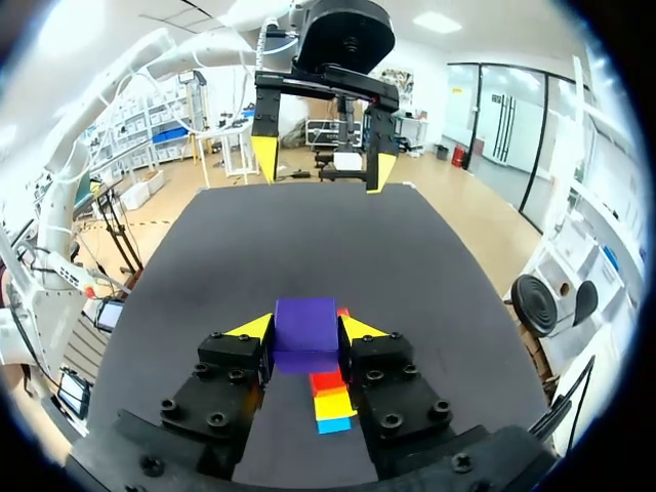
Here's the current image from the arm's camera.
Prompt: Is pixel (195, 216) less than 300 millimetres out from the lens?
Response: no

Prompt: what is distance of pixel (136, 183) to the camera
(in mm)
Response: Pixel (136, 183) sits about 2289 millimetres away.

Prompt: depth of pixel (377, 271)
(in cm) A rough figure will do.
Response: Close to 35 centimetres.

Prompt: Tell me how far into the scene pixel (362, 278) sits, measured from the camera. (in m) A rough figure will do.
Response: Looks like 0.34 metres.

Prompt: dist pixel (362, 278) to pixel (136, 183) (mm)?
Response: Straight line: 3395 millimetres.

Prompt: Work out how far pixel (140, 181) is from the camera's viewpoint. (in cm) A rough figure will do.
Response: That's 234 centimetres.

